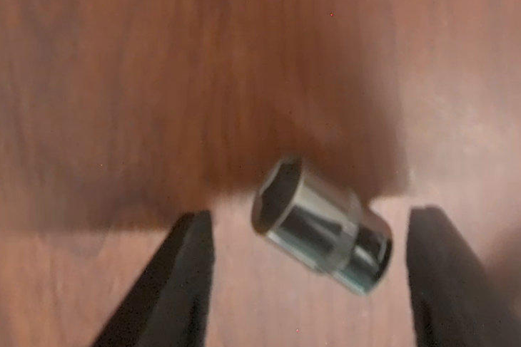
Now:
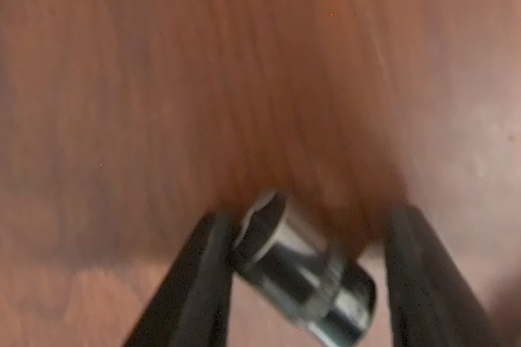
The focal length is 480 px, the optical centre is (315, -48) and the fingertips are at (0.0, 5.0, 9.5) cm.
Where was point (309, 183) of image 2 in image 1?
[360, 130]
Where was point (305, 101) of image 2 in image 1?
[369, 54]
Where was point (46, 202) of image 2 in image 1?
[98, 137]
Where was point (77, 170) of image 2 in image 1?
[136, 106]
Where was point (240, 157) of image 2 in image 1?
[300, 102]
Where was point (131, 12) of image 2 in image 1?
out of view
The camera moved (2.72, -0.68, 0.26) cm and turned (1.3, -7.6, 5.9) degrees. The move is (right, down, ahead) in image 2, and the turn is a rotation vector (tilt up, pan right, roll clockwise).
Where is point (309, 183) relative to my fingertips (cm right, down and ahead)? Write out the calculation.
In image 1: (360, 130)
Lens distortion: small
Without the rotation = (360, 130) rotated by (-1.3, 7.6, -5.9) degrees = (445, 138)
Disparity in x = 445 - 309 = 136 px
Pixels from centre = 445 - 315 = 130 px
Depth = (focal length × move right - pixels from centre × move ahead) / disparity = (480 × 2.72 - 130 × 0.26) / 136 = (1305.6 - 33.8) / 136 = 1271.8 / 136 = 9.4 cm
Right of the camera ≈ -0.1 cm
Down from the camera ≈ 4.2 cm
From the fingertips = (right, down, depth) - fingertips = (-0.1, 4.2, 9.4) - (0.0, 5.0, 9.5) = (-0.1, -0.8, -0.1) cm
Is that point where the fingertips would close? yes
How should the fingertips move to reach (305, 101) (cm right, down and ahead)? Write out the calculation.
In image 1: (369, 54)
Lens distortion: small
Without the rotation = (369, 54) rotated by (-1.3, 7.6, -5.9) degrees = (446, 59)
Disparity in x = 446 - 305 = 141 px
Pixels from centre = 446 - 315 = 131 px
Depth = (focal length × move right - pixels from centre × move ahead) / disparity = (480 × 2.72 - 131 × 0.26) / 141 = (1305.6 - 34.06) / 141 = 1271.54 / 141 = 9.0 cm
Right of the camera ≈ -0.2 cm
Down from the camera ≈ 2.6 cm
From the fingertips = (right, down, depth) - fingertips = (-0.2, 2.6, 9.0) - (0.0, 5.0, 9.5) = (-0.2, -2.4, -0.5) cm
Is that point where the fingertips would close? no
